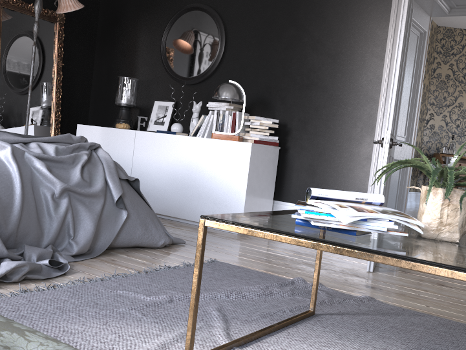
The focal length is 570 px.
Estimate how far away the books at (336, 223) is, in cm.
205.7
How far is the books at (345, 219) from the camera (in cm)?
206.4
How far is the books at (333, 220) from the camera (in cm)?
204.9
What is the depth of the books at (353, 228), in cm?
204.2
